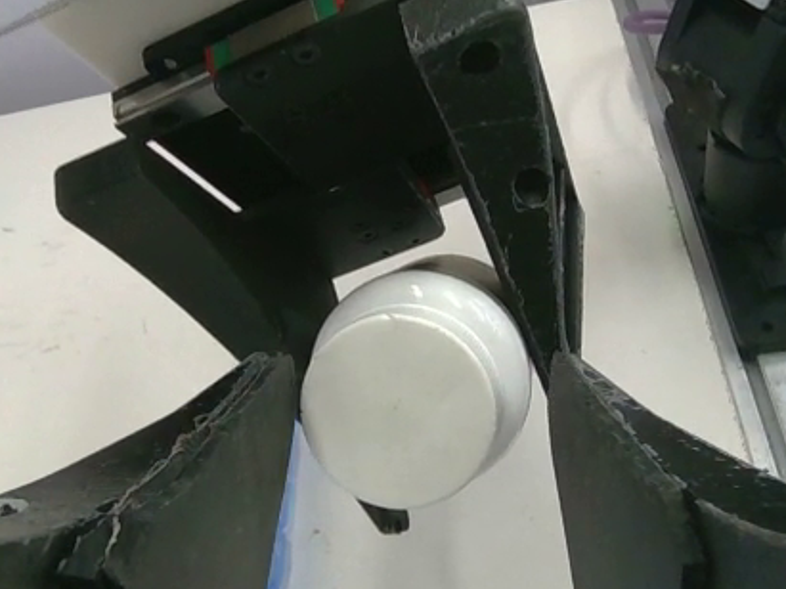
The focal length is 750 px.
I want to know the distance between the gripper fingertips and the white ribbed cap. I need it in millimetres. Digits only.
12
